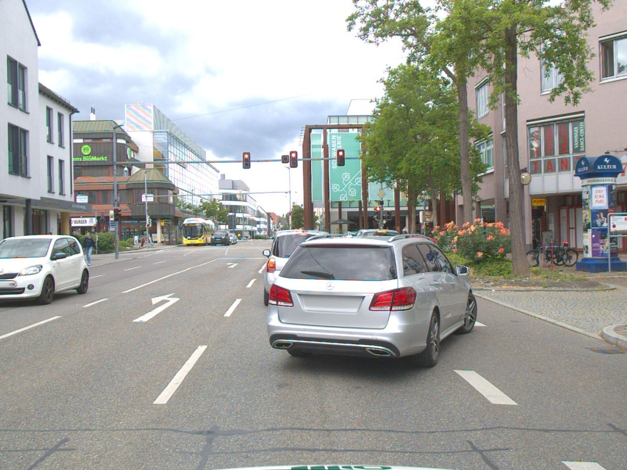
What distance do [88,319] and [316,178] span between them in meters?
60.9

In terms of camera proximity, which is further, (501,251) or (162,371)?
(501,251)

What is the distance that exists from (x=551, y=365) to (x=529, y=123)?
30731 millimetres

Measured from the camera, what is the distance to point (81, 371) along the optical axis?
6972 millimetres

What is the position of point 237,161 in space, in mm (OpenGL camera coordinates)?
(-4962, 4525, -41112)

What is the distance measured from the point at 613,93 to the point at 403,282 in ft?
100

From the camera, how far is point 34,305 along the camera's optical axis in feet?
44.7

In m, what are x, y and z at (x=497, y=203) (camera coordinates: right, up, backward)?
(11.33, 1.87, -39.09)

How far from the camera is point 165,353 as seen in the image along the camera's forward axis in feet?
26.6

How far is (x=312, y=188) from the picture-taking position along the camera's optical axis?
234 ft

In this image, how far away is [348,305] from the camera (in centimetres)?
665

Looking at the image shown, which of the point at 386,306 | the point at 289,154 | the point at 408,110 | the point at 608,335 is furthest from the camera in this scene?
the point at 289,154

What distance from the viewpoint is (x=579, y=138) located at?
34010 millimetres

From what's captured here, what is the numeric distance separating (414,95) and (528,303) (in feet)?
54.3

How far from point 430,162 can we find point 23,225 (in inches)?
987

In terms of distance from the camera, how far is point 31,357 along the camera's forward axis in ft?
25.1

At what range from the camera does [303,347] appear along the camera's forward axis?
6.80 m

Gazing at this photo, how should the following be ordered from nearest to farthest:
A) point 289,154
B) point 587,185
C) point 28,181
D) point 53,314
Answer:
point 53,314
point 587,185
point 28,181
point 289,154

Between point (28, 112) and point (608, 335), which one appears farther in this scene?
point (28, 112)

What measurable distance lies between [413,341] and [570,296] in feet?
33.8

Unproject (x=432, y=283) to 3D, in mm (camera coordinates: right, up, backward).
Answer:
(1381, -539, -7338)

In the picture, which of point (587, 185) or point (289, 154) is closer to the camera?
point (587, 185)

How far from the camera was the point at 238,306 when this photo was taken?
42.9 feet
